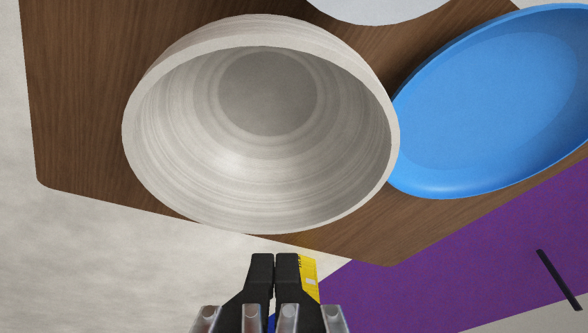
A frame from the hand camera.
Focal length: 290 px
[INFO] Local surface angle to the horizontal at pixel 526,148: 23 degrees
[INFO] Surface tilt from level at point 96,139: 0 degrees
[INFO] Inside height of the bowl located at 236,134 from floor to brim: 0.06m
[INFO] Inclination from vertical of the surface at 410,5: 90 degrees
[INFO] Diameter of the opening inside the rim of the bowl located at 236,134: 0.13m
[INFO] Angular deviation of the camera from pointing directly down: 47 degrees
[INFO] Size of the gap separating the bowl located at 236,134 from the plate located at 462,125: 0.02m
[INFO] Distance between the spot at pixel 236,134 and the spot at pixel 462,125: 0.18m
